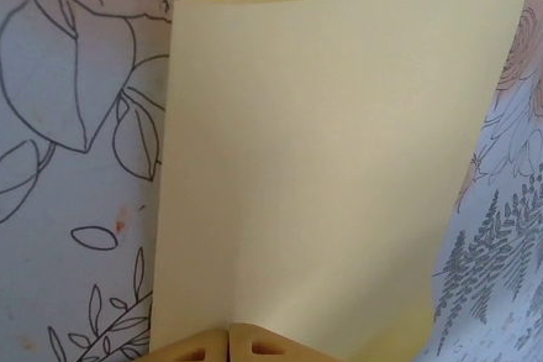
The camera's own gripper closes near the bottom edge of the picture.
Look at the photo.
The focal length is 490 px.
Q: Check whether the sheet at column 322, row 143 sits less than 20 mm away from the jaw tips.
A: no
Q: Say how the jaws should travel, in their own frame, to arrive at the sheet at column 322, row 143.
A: right 16 mm, up 39 mm and forward 10 mm
